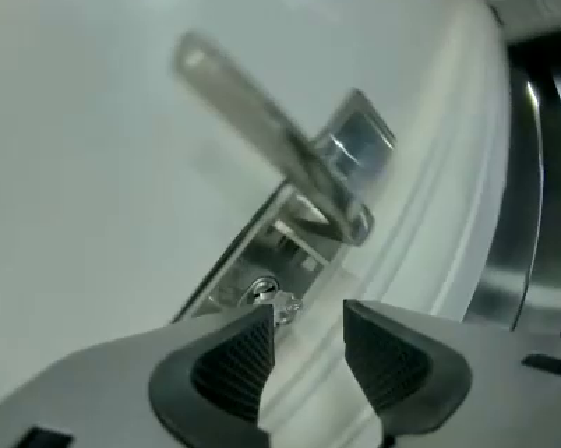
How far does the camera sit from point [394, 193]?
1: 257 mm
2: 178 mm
2
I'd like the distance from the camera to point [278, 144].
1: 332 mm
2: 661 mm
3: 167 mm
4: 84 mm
4
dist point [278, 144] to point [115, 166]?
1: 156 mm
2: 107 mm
2
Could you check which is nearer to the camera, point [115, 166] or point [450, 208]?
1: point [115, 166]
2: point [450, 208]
1
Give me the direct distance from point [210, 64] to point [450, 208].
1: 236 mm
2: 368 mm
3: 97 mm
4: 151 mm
1
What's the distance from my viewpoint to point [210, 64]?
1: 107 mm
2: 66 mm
2
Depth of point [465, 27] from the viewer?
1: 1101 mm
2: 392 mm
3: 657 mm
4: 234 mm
4
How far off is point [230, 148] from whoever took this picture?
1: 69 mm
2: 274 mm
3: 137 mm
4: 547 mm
3
